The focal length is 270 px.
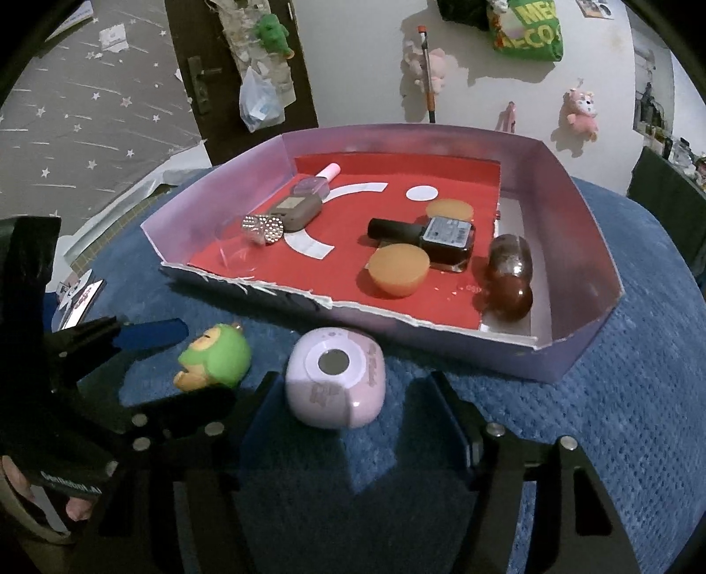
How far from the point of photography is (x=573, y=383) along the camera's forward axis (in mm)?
105

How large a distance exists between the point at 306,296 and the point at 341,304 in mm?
18

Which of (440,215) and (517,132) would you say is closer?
(440,215)

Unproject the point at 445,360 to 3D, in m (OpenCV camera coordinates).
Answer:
(0.048, 0.028, 0.132)

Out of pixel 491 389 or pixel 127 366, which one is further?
pixel 127 366

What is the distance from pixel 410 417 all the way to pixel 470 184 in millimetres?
237

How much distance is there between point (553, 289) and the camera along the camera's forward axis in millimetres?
140

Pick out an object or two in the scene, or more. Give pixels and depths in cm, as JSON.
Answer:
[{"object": "dark polish bottle", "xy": [433, 234], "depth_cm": 16.6}, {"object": "brown bottle", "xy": [508, 274], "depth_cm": 13.7}, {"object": "lilac rounded gadget", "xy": [336, 384], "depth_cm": 10.7}]

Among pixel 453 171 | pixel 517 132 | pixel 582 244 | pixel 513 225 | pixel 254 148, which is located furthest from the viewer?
pixel 517 132

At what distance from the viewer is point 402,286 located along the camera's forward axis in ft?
0.498

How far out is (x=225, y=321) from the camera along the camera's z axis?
178 millimetres

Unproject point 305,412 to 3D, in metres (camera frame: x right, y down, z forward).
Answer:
(-0.020, 0.044, 0.107)

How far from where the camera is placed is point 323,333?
0.416 feet

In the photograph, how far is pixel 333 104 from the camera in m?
1.214

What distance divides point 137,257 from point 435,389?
1.356 ft

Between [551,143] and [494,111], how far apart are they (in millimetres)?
325

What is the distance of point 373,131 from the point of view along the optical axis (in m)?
0.253

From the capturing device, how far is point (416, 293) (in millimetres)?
164
